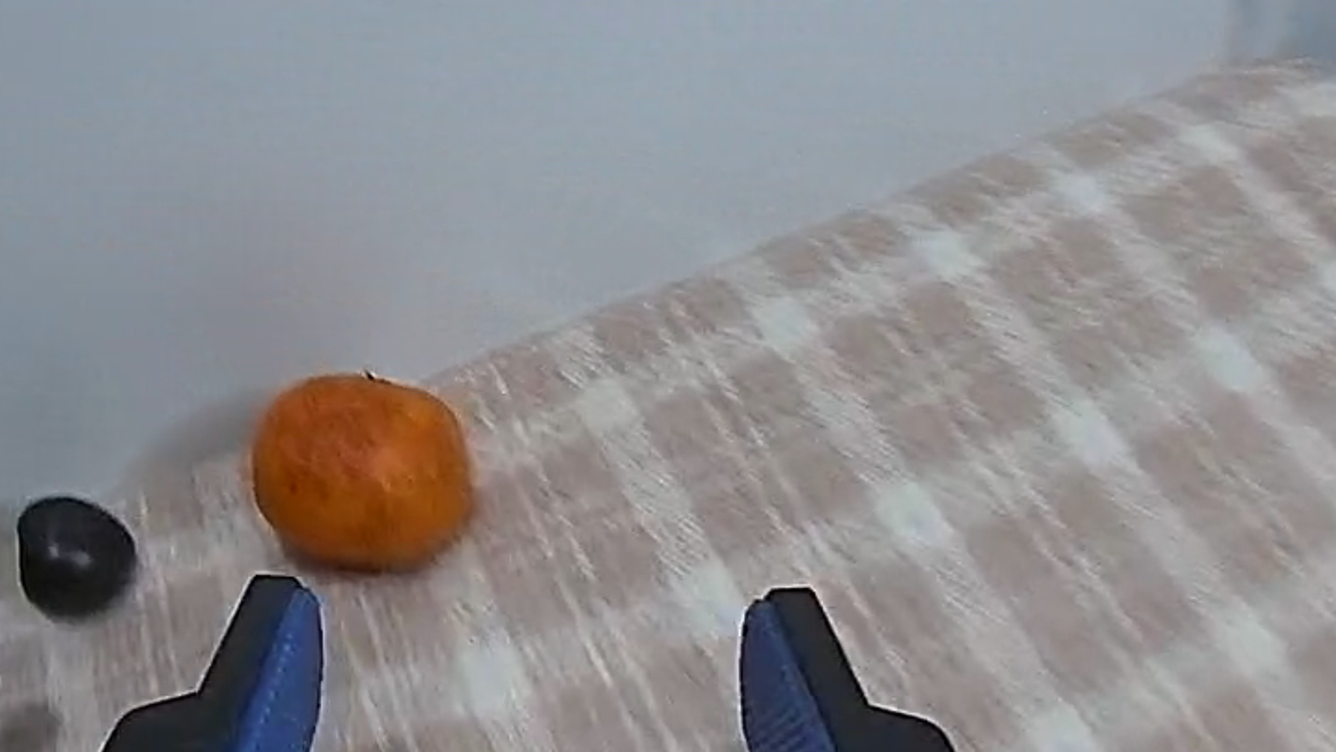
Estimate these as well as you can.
Size comparison in the real world: which is bigger, the small orange fruit at pixel 359,469 or the dark fruit at pixel 68,545? -> The small orange fruit.
Which direction, right or left, would a robot push the small orange fruit at pixel 359,469 to get it to the dark fruit at pixel 68,545? -> Left.
To place the dark fruit at pixel 68,545 at the plaid cloth at pixel 1167,461, which direction across the image would it travel, left or right? -> Right.
